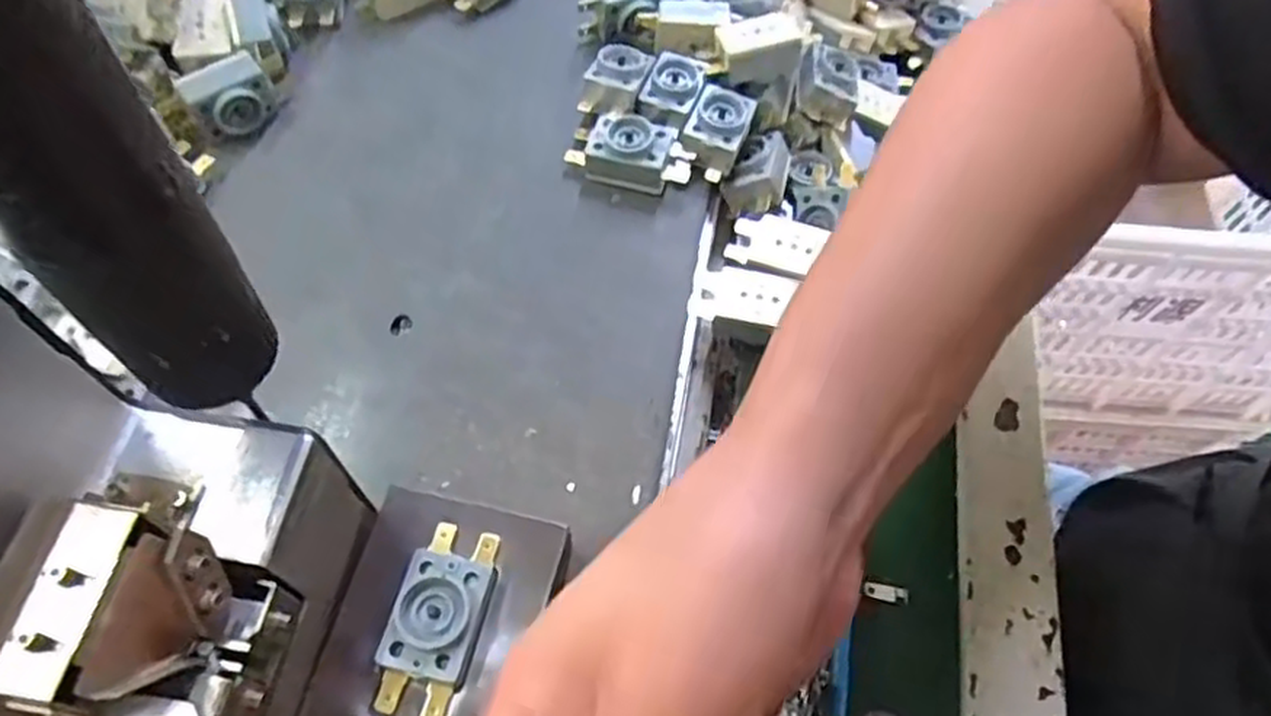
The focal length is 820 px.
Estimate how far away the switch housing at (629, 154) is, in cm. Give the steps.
Opposite edges: (568, 150), (689, 178)
Physical size ≈ 5.9 cm
Apparent size = √((689 - 568)² + (178 - 150)²) = 124 px
Distance from the camera = focal length · physical size / apparent size = 820 · 5.9 / 124 = 39.0 cm
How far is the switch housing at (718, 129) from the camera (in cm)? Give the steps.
Opposite edges: (737, 92), (703, 166)
Physical size ≈ 3.9 cm
Apparent size = √((737 - 703)² + (166 - 92)²) = 81 px
Distance from the camera = focal length · physical size / apparent size = 820 · 3.9 / 81 = 39.5 cm
